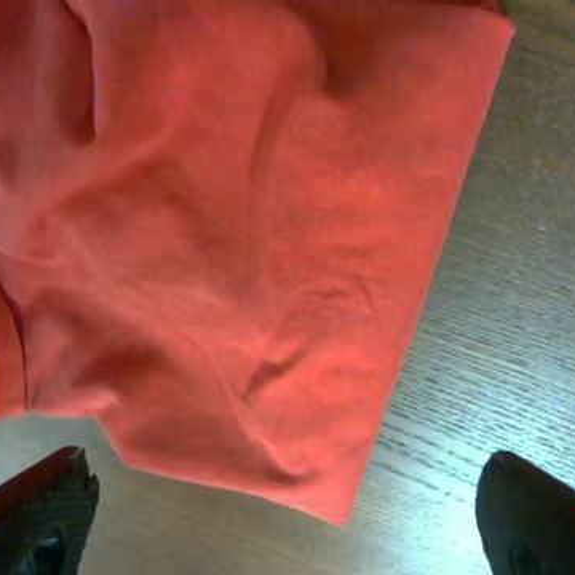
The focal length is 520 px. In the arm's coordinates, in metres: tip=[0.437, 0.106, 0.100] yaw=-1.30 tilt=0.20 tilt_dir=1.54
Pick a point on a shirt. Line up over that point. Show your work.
Shirt: pixel (210, 208)
Where the gripper would land: (331, 314)
Error right in the image ≈ -0.038 m
Error up in the image ≈ 0.031 m
Image right, in the arm's axes = (cos(yaw), sin(yaw)) = (cos(-1.30), sin(-1.30)) = (0.267, -0.964)
Image up, in the arm's axes = (-sin(yaw), cos(yaw)) = (0.964, 0.267)
Move = error right × image right + error up × image up = -0.038 × (0.267, -0.964) + 0.031 × (0.964, 0.267) = (0.020, 0.045) m
New position = tip + move = (0.437, 0.106) + (0.020, 0.045) = (0.457, 0.151) m
Distance to move = √(0.020² + 0.045²) = 0.049 m
Lined up to begin with (within 0.02 m)? 0.049 ≥ 0.02, so no
